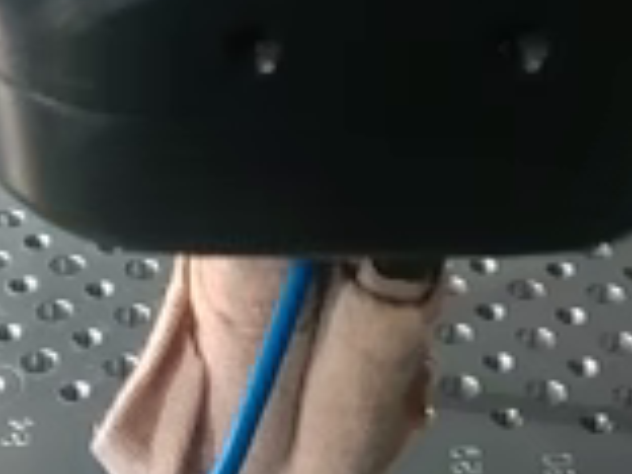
Query: please estimate depth for the point at (70, 285)
a: 31.3 cm
b: 63.6 cm
Result: a
Query: Looking at this photo, what's the depth of the point at (621, 322)?
a: 14.9 cm
b: 31.5 cm
c: 66.3 cm
d: 7.1 cm
Result: b
Query: How much distance separates the camera from the point at (528, 439)?
a: 87.3 cm
b: 27.6 cm
c: 49.1 cm
Result: b
Query: Does the point at (585, 382) lie beyond 20 cm of the camera?
a: No
b: Yes
Result: b
Query: Work out how far the point at (95, 269) is from the camera's viewpoint.
a: 10.8 cm
b: 22.3 cm
c: 31.9 cm
d: 15.5 cm
Result: c
Query: How far does the point at (50, 411) lie from the point of view of this shot?
a: 5.6 cm
b: 9.5 cm
c: 27.3 cm
d: 16.1 cm
Result: c
